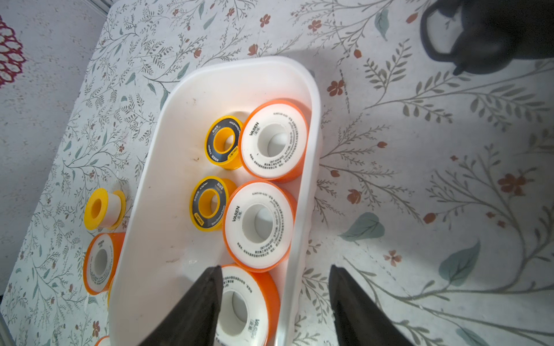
To widen the gap between the orange spool at pixel x=106, y=244 and the yellow spool at pixel x=226, y=127 by nudging only the yellow spool at pixel x=226, y=127, which side of the yellow spool at pixel x=226, y=127 do you touch, right or left, in the camera's view?
Left

To widen the gap between the yellow spool at pixel x=226, y=127 and the orange spool at pixel x=106, y=244, which way in the picture should the yellow spool at pixel x=226, y=127 be slid, right or left?
Right

